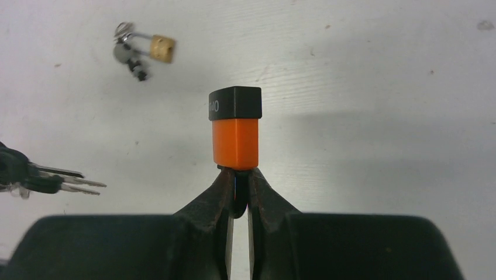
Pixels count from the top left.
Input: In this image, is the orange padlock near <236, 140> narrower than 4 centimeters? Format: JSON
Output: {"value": true}
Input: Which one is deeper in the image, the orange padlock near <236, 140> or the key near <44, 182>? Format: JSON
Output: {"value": "key"}
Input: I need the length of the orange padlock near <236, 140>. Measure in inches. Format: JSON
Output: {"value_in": 1.6}
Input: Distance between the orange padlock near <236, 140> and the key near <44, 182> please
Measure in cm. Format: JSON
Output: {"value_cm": 12.5}
